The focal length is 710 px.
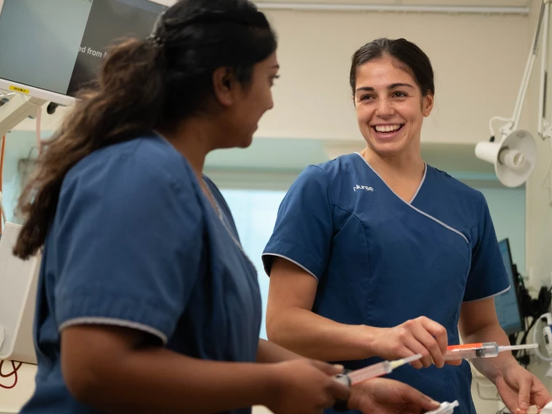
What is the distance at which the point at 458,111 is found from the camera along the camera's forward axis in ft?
12.9

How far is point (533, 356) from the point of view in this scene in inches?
134

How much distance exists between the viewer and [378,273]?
51.4 inches

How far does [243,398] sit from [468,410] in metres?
0.79

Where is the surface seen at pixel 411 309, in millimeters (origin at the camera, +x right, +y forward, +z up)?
(250, 1306, -188)

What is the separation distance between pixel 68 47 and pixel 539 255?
2.50 m

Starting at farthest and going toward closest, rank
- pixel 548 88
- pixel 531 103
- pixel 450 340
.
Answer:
pixel 531 103
pixel 548 88
pixel 450 340

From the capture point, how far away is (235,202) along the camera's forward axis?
473 centimetres

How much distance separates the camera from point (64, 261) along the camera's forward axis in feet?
2.40

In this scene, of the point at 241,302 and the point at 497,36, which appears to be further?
the point at 497,36

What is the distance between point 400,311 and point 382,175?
1.00ft

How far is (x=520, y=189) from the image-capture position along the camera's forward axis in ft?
14.3

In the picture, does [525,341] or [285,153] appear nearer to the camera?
[525,341]

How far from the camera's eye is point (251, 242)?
4588 mm

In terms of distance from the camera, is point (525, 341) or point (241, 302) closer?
point (241, 302)

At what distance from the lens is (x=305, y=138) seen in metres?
4.01

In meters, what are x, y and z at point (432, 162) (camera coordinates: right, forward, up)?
(0.95, 4.30, 0.27)

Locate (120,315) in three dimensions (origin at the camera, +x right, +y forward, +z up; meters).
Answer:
(-0.15, 0.67, -0.10)

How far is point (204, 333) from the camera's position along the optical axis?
31.3 inches

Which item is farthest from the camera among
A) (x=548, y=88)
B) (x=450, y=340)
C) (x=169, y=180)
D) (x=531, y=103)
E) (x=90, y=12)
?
(x=531, y=103)

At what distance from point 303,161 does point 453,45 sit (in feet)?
3.94

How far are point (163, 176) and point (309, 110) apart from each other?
3.36m

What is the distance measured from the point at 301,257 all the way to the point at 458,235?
34 cm
